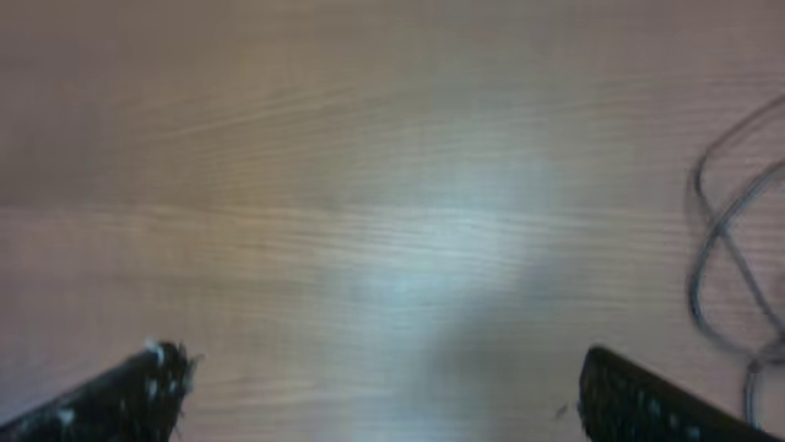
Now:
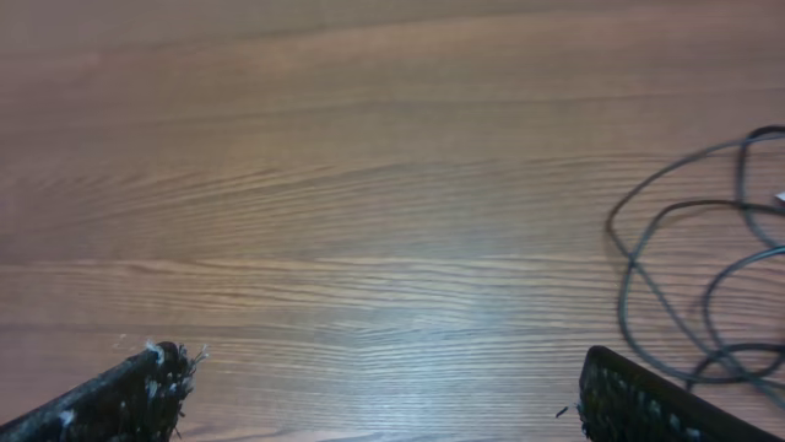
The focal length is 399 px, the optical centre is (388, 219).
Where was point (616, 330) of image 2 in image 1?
[682, 302]
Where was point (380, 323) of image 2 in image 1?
[418, 283]
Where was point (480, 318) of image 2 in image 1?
[528, 281]
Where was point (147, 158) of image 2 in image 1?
[137, 78]
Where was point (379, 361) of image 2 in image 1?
[417, 323]
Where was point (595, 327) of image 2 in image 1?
[658, 296]
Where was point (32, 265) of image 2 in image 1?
[43, 208]
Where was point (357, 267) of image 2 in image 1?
[390, 218]
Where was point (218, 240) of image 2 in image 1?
[233, 182]
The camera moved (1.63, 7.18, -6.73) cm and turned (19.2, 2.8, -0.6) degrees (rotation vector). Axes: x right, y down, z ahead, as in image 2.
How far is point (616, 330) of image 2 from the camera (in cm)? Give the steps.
Same point in image 1: (682, 302)
Lens distortion: small
Without the rotation = (682, 302) rotated by (-19.2, -2.8, 0.6) degrees = (689, 455)
Disparity in y = 455 - 330 = 125 px
Pixels from centre = 455 - 219 = 236 px
Depth = (focal length × move down - pixels from centre × move ahead) / disparity = (399 × 7.18 - 236 × (-6.73)) / 125 = (2864.82 - (-1588.28)) / 125 = 4453.1 / 125 = 35.6 cm
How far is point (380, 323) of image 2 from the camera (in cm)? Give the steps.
Same point in image 1: (418, 283)
Lens distortion: small
Without the rotation = (418, 283) rotated by (-19.2, -2.8, 0.6) degrees = (399, 434)
Disparity in y = 434 - 323 = 111 px
Pixels from centre = 434 - 219 = 215 px
Depth = (focal length × move down - pixels from centre × move ahead) / disparity = (399 × 7.18 - 215 × (-6.73)) / 111 = (2864.82 - (-1446.95)) / 111 = 4311.77 / 111 = 38.8 cm
